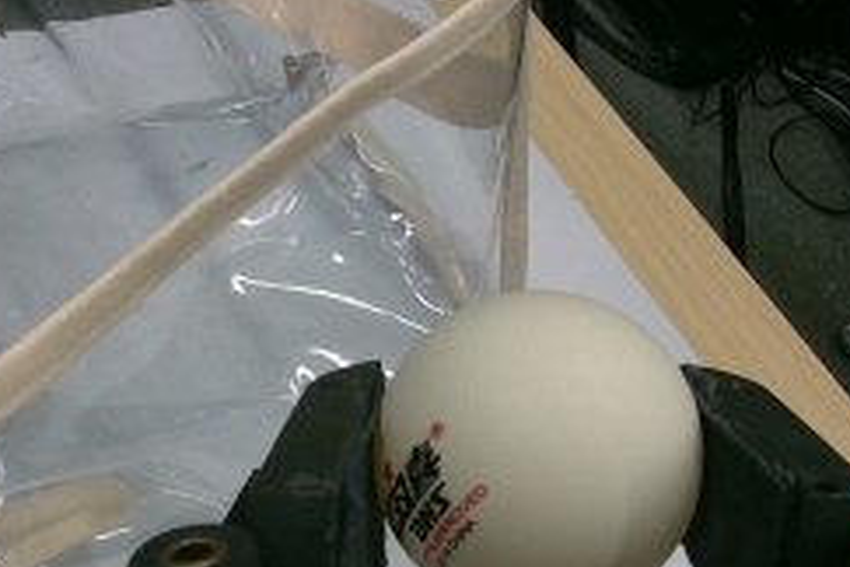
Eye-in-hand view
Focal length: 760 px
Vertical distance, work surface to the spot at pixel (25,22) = 0.7 in
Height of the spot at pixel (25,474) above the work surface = 0.0 in
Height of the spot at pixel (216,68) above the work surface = 0.7 in
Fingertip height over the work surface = 8.5 in
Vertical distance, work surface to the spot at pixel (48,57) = 0.6 in
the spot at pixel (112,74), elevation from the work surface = 0.6 in
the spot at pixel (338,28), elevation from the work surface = 5.3 in
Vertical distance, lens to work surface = 12.2 in
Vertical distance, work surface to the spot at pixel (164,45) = 0.7 in
